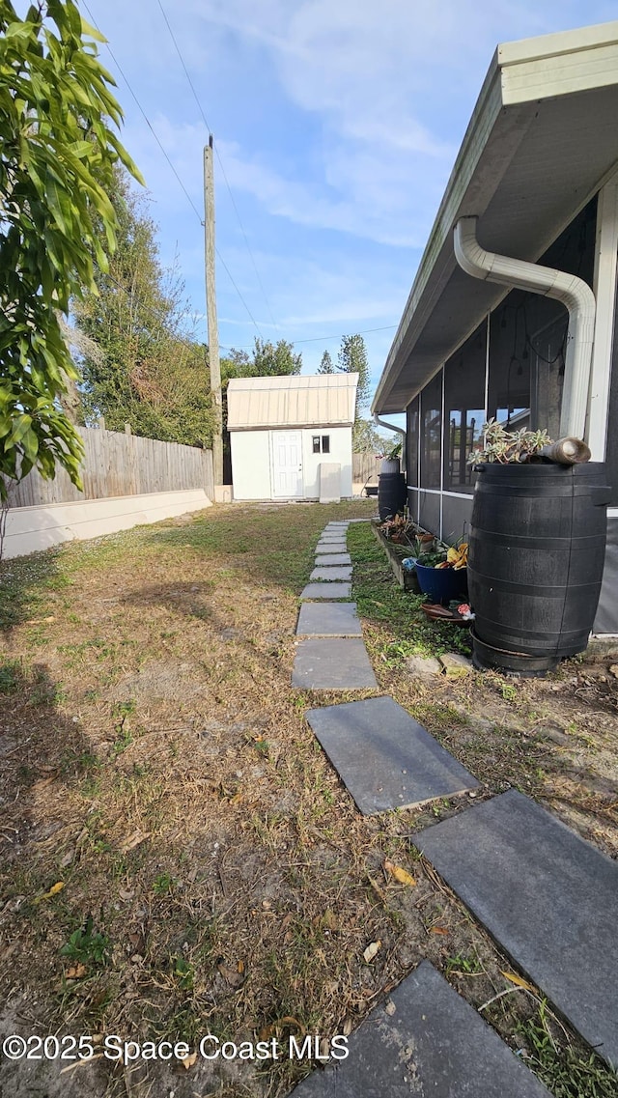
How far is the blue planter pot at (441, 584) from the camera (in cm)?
323.0
